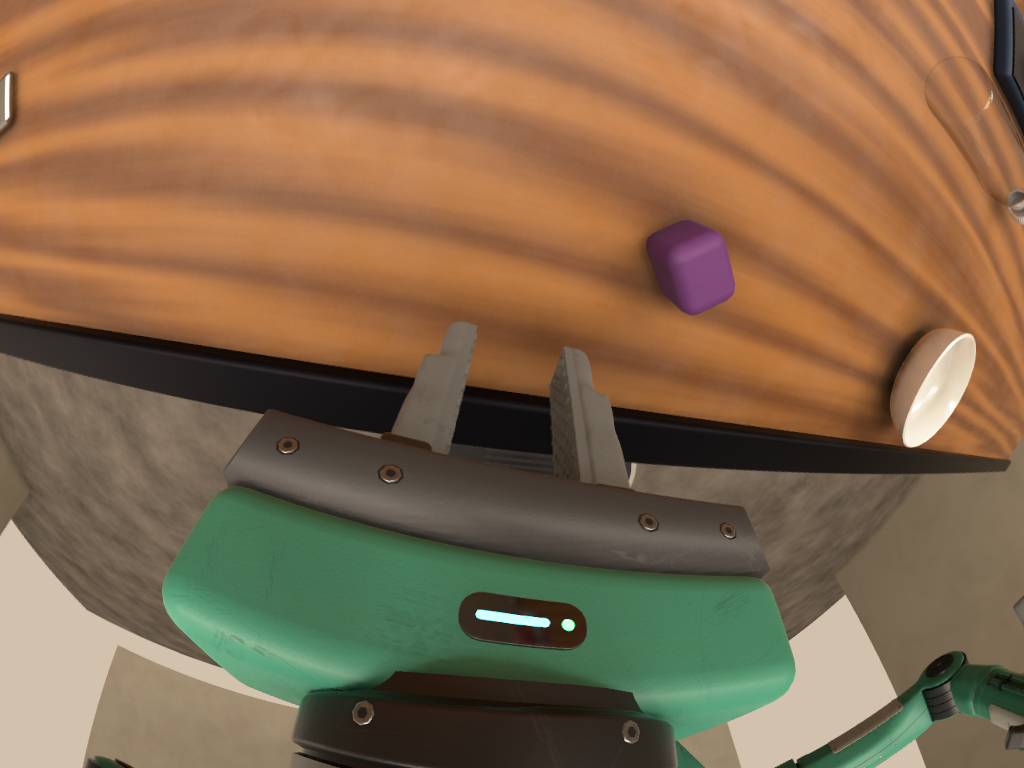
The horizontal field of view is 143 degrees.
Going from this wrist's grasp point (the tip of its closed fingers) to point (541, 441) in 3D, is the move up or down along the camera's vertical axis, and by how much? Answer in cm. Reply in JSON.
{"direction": "down", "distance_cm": 4.8}

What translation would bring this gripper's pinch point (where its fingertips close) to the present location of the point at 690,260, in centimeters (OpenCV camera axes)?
(8.1, -4.6, 0.8)

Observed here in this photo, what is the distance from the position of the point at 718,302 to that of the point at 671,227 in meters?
0.05

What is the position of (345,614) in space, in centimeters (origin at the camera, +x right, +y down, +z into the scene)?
(-2.3, 3.1, 4.6)

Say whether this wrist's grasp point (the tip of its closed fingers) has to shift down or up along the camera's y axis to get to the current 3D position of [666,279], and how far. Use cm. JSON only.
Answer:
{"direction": "up", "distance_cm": 4.1}

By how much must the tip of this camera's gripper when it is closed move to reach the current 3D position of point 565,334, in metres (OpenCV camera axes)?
(0.029, -0.017, 0.068)

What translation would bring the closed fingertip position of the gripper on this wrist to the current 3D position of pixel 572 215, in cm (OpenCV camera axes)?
(3.0, -7.5, 3.2)

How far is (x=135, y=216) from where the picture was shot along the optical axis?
0.16 meters

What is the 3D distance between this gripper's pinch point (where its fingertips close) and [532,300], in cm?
6.6

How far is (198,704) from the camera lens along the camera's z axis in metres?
3.00

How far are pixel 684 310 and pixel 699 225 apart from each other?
4.4cm

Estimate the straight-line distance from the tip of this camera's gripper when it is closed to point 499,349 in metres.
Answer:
0.07

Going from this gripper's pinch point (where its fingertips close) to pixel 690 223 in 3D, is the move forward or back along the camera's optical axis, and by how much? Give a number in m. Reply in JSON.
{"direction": "forward", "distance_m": 0.021}

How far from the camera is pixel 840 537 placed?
216.4 centimetres

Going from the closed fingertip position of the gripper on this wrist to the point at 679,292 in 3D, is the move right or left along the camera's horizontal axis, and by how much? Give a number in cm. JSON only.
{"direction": "right", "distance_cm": 8.0}

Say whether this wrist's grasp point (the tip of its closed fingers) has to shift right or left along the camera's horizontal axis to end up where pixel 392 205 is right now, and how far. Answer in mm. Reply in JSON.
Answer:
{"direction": "left", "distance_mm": 60}

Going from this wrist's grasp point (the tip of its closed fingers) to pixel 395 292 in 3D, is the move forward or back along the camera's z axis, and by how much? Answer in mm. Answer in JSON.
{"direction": "forward", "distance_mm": 46}

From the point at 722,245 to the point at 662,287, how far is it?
4.4cm

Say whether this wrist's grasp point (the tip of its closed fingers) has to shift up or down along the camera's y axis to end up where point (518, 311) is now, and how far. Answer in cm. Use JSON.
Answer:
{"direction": "up", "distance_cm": 2.9}

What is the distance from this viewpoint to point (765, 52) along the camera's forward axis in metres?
0.14
